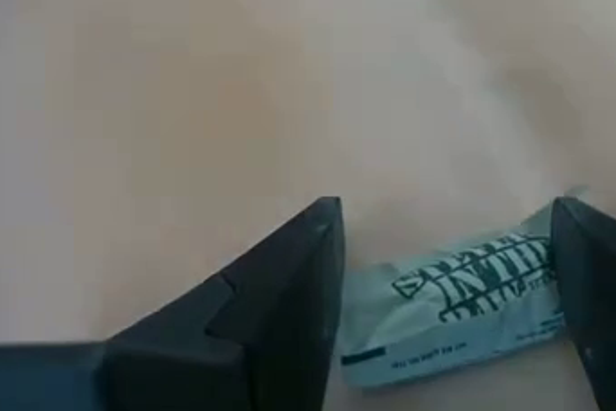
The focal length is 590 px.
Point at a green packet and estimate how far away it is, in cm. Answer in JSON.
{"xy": [449, 307], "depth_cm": 9.7}
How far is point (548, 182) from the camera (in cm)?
11.1
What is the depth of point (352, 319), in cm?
9.7
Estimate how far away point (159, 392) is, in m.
0.041
